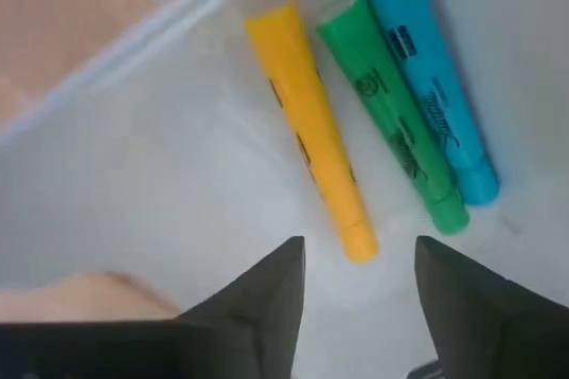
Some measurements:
Ignoring left-right and up-down, how far ahead of the fingers along the approach axis is the green highlighter located at x=391, y=123 (cm)? A rough figure will do.
Answer:
approx. 4 cm
Follow the gripper's pointing line: does it get within 5 cm of the green highlighter located at x=391, y=123?
Answer:
yes
